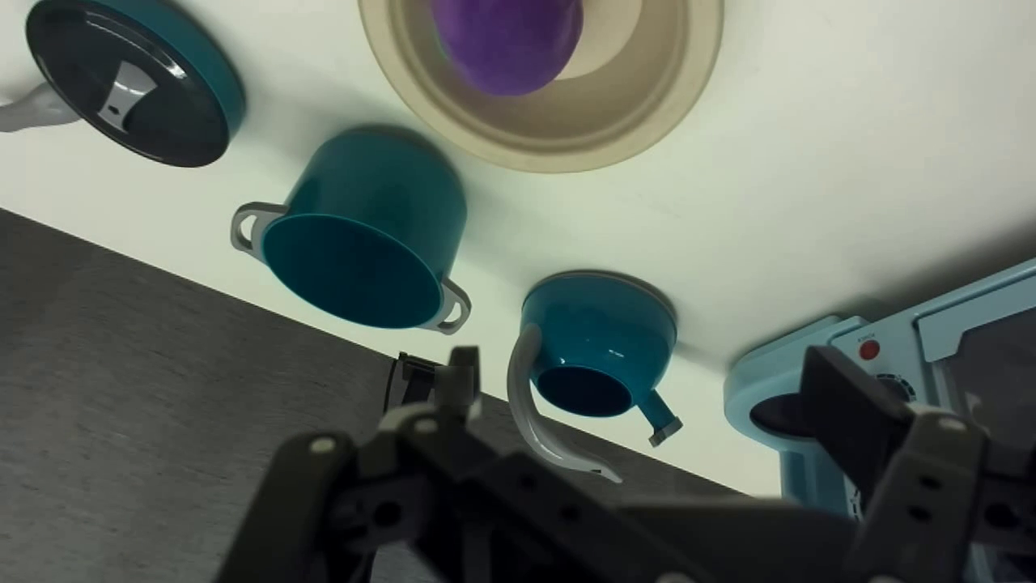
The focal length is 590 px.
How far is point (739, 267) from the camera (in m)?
0.40
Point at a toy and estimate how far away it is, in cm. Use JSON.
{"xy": [511, 45], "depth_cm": 21.9}
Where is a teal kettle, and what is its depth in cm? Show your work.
Location: (599, 332)
Endpoints: (507, 379), (664, 372)
Apparent span = sqrt((664 - 507)**2 + (379 - 372)**2) = 157 px
Actual span ~ 11.3 cm
Depth = focal length * actual span / apparent span = 590 * 11.3 / 157 = 42.5 cm
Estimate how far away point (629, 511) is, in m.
0.09
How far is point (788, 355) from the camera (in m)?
0.41
